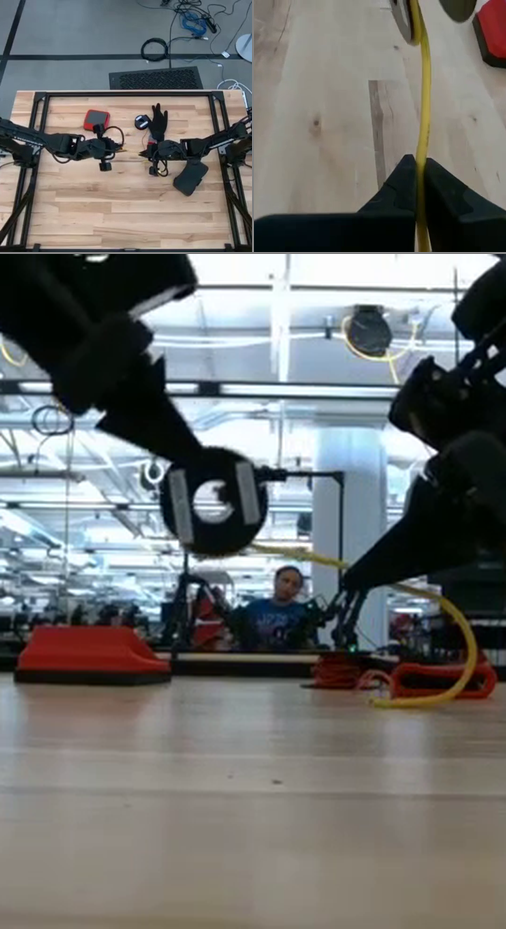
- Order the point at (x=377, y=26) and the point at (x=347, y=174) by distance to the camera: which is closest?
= point at (x=347, y=174)
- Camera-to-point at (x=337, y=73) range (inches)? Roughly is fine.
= 10
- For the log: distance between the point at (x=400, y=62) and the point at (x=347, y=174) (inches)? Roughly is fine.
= 6
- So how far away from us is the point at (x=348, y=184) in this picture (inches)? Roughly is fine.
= 7
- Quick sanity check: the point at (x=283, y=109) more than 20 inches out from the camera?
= Nope
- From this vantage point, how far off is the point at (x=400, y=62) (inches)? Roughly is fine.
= 11
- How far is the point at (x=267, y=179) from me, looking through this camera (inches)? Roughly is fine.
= 7
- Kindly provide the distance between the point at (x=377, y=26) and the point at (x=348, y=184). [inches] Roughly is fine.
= 9
